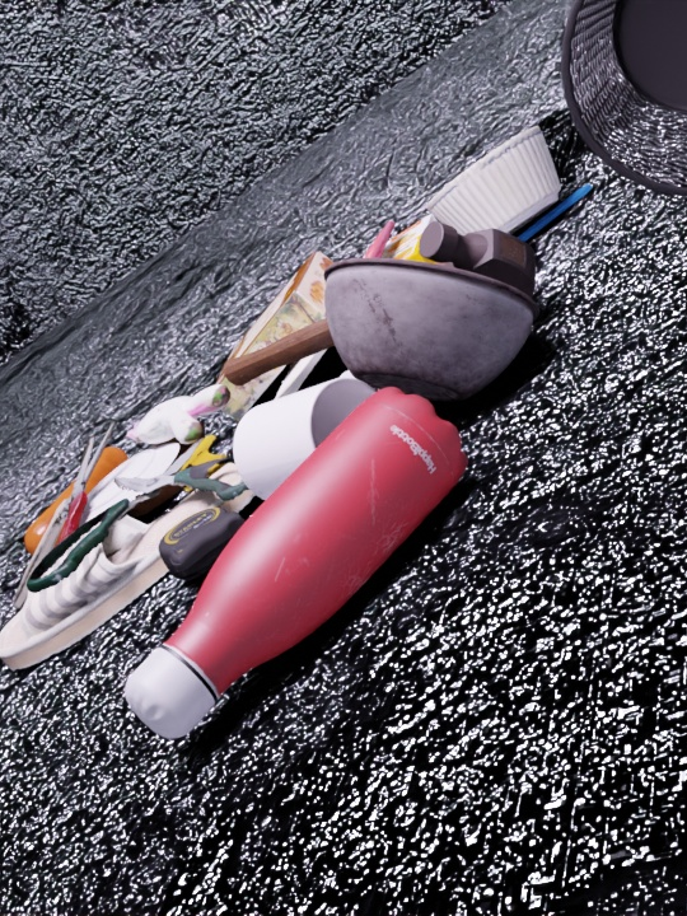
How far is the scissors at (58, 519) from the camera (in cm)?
109.6
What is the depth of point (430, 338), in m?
0.752
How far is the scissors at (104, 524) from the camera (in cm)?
90.6
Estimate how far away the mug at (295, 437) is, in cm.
82.1
